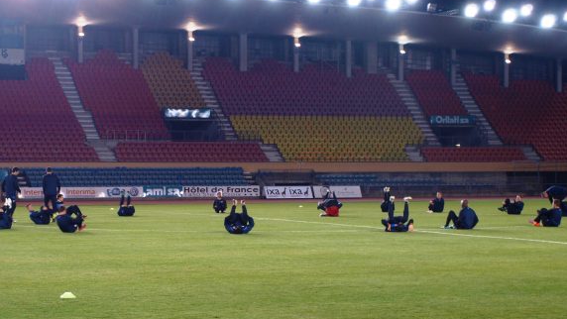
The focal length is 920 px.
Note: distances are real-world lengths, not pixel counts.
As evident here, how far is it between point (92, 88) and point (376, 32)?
838 inches

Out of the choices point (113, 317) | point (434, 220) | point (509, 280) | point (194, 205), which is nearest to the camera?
point (113, 317)

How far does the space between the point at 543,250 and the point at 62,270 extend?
10.9 meters

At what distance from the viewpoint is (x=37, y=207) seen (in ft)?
149

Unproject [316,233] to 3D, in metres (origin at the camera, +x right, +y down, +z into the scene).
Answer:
(0.95, 2.12, 26.45)

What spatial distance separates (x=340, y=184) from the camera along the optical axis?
6132 centimetres

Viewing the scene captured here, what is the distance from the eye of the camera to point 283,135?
66.1 meters

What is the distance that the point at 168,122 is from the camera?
65178 mm

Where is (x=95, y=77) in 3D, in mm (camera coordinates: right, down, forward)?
(-13482, -5870, 66002)

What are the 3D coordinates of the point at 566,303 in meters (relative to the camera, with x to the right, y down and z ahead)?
(3.89, 1.98, 12.69)

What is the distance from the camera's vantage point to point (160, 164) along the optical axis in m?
58.7

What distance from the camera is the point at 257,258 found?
18827 millimetres

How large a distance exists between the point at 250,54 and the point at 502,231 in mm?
47948

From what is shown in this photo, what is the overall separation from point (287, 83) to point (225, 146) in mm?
10730

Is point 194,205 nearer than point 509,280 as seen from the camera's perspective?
No

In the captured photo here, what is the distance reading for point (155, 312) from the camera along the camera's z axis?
1177 cm

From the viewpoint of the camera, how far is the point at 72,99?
210 ft

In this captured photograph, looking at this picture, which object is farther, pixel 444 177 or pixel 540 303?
pixel 444 177

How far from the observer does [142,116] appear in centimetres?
6382

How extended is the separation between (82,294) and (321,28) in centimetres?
5518

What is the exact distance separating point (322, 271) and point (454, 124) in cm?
5776

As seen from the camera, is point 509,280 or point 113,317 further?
point 509,280

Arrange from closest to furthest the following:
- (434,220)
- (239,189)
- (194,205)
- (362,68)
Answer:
(434,220) < (194,205) < (239,189) < (362,68)
